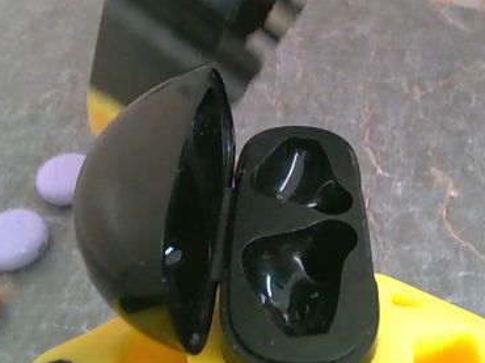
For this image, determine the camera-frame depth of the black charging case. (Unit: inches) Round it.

2 inches

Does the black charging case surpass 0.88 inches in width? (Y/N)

Y

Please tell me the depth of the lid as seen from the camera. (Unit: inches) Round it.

2 inches

